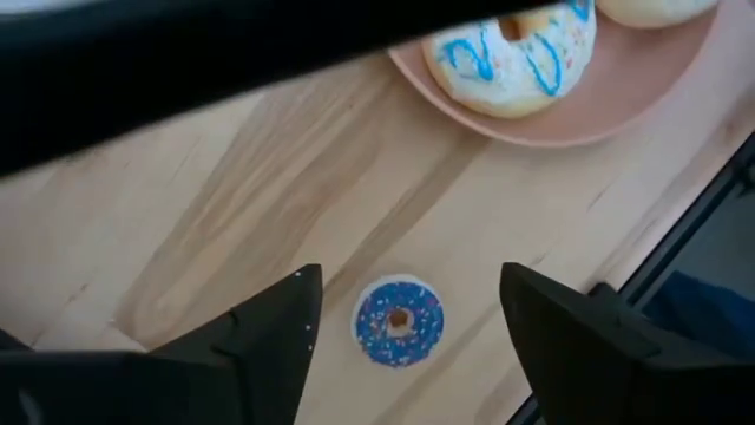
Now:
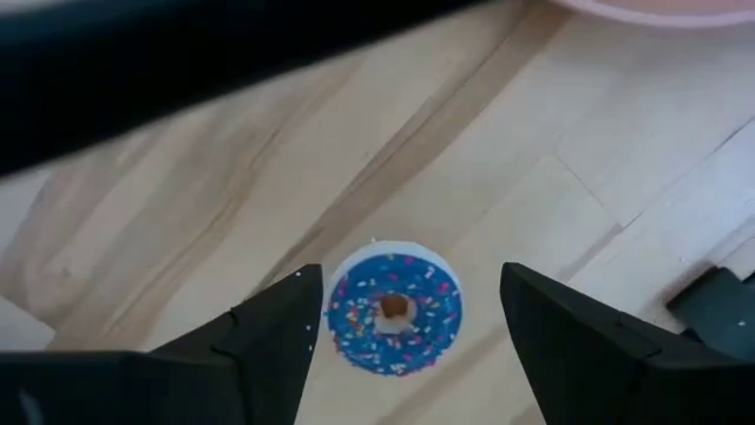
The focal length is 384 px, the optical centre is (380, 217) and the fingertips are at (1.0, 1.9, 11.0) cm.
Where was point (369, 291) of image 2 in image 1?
[385, 306]
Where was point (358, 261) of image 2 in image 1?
[375, 287]
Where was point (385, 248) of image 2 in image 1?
[392, 278]
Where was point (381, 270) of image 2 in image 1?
[392, 292]
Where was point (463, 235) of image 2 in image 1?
[441, 268]
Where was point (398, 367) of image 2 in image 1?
[404, 359]
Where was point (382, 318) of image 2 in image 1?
[391, 327]
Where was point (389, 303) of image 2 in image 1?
[395, 316]
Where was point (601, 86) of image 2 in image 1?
[513, 178]
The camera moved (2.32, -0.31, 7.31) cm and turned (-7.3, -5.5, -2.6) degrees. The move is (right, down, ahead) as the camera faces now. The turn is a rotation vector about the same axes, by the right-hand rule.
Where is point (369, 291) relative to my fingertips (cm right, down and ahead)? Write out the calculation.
Match in image 1: (385, 306)
Lens distortion: small
Without the rotation = (385, 306) rotated by (7.3, 5.5, 2.6) degrees = (419, 257)
Shift in x = 419 - 369 = 50 px
Pixels from centre = 419 - 380 = 39 px
Depth = (focal length * move right - pixels from centre * move ahead) / shift = (384 * 2.32 - 39 * 7.31) / 50 = (890.88 - 285.09) / 50 = 605.79 / 50 = 12.1 cm
Right of the camera = (x - centre x) * depth / focal length = (369 - 380) * 12.1 / 384 = -0.3 cm
Down from the camera = (y - centre y) * depth / focal length = (291 - 217) * 12.1 / 384 = 2.3 cm
From the fingertips = (right, down, depth) - fingertips = (-0.3, 2.3, 12.1) - (1.0, 1.9, 11.0) = (-1.3, 0.4, 1.1) cm
If I closed now, would that point be between the fingertips? maybe
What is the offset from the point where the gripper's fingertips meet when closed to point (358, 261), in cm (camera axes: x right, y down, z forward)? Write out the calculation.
Match in image 1: (375, 287)
Lens distortion: small
Without the rotation = (375, 287) rotated by (7.3, 5.5, 2.6) degrees = (410, 238)
Shift in x = 410 - 358 = 52 px
Pixels from centre = 410 - 380 = 30 px
Depth = (focal length * move right - pixels from centre * move ahead) / shift = (384 * 2.32 - 30 * 7.31) / 52 = (890.88 - 219.3) / 52 = 671.58 / 52 = 12.9 cm
Right of the camera = (x - centre x) * depth / focal length = (358 - 380) * 12.9 / 384 = -0.7 cm
Down from the camera = (y - centre y) * depth / focal length = (261 - 217) * 12.9 / 384 = 1.5 cm
From the fingertips = (right, down, depth) - fingertips = (-0.7, 1.5, 12.9) - (1.0, 1.9, 11.0) = (-1.7, -0.4, 1.9) cm
If I closed now, would that point be between the fingertips? no
